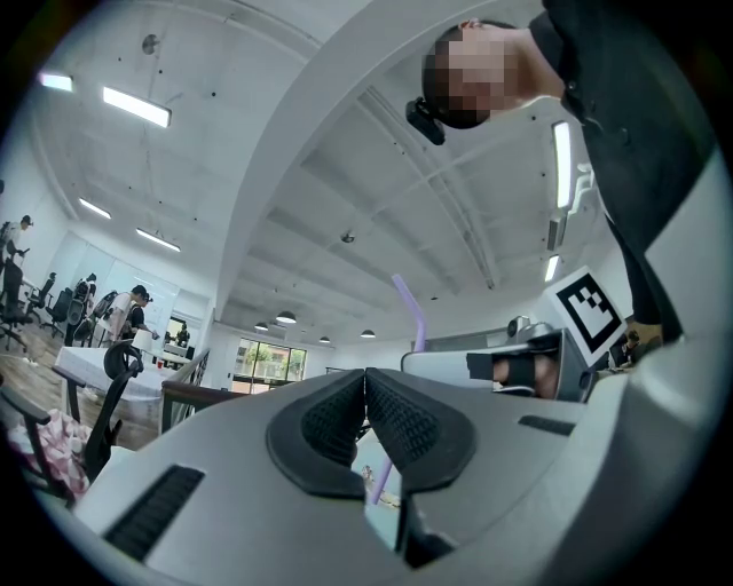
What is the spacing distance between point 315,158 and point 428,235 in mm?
2554

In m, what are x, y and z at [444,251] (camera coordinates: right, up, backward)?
(1.881, 0.936, -3.850)

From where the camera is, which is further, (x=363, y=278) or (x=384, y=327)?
(x=384, y=327)

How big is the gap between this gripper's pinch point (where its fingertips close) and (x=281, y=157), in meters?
1.12

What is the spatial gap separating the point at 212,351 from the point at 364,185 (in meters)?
8.25

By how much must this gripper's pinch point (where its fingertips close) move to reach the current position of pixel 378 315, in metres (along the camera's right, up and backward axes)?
(0.546, -1.071, -7.521)

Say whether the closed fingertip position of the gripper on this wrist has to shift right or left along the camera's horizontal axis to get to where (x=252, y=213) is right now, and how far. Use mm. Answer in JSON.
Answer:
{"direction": "left", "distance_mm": 885}

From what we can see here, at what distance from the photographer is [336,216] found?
317.3 centimetres

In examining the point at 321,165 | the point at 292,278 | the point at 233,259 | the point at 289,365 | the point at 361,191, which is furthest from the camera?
the point at 289,365

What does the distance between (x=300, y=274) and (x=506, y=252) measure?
556.2cm

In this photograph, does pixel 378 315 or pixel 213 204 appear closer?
pixel 213 204

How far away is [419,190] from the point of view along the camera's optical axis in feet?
7.99

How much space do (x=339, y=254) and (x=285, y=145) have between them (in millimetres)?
3502

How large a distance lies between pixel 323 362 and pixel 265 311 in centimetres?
357.0

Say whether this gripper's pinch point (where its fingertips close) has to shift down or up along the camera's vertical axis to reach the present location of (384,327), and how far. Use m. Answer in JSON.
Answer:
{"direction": "down", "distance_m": 1.581}

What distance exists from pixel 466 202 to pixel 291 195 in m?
2.94

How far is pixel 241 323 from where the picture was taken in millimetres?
6511

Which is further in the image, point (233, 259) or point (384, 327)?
point (384, 327)

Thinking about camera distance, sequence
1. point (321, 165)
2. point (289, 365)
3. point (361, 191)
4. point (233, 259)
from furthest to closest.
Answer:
point (289, 365) → point (361, 191) → point (321, 165) → point (233, 259)

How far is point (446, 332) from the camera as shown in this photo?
5.98m

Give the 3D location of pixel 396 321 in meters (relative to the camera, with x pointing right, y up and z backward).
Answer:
(1.304, -1.311, -7.176)

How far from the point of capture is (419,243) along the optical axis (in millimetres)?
3695

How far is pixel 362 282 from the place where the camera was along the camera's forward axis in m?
5.54

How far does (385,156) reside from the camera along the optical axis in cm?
198.4

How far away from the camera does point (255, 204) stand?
1.05m

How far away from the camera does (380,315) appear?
24.874 ft

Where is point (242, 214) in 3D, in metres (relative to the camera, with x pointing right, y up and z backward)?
(-0.975, 0.598, -1.122)
